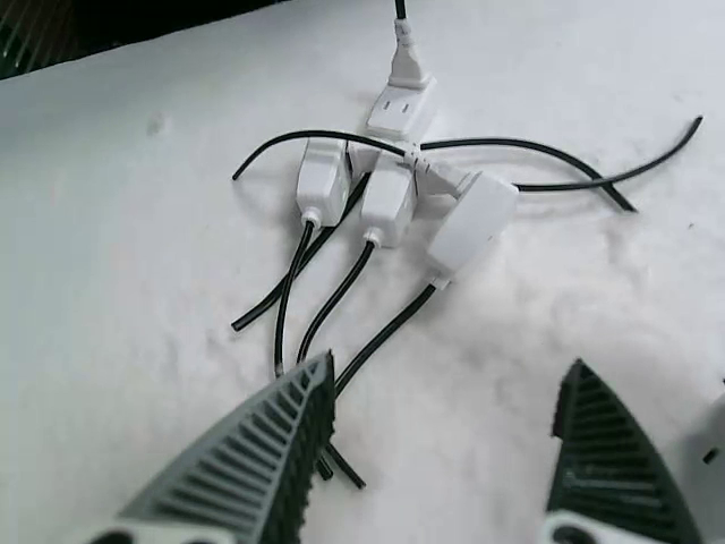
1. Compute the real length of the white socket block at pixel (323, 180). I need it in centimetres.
5 centimetres
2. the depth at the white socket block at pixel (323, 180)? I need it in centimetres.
26 centimetres
